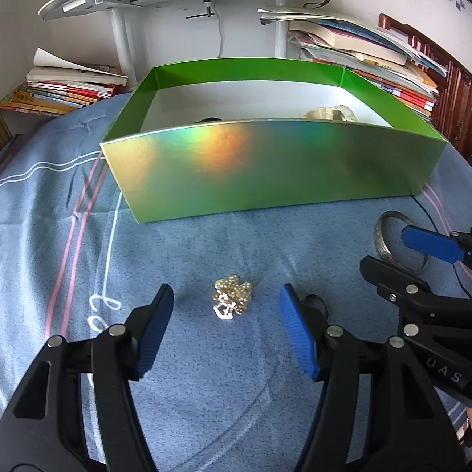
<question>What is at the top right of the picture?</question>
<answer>It is a stack of books and papers.</answer>
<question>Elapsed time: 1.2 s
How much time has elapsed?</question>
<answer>1.2 seconds</answer>
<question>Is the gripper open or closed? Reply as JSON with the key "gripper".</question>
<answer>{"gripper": "open"}</answer>
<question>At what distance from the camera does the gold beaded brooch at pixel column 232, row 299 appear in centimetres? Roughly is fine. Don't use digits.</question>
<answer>Eleven centimetres.</answer>
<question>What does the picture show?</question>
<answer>Black gripper jaws with blue pads reach over a blue cloth where small jewelry-like items lie in front of a shiny open container, with stacks of books and papers behind.</answer>
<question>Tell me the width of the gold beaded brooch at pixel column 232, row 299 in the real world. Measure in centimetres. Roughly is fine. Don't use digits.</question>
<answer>Two centimetres.</answer>
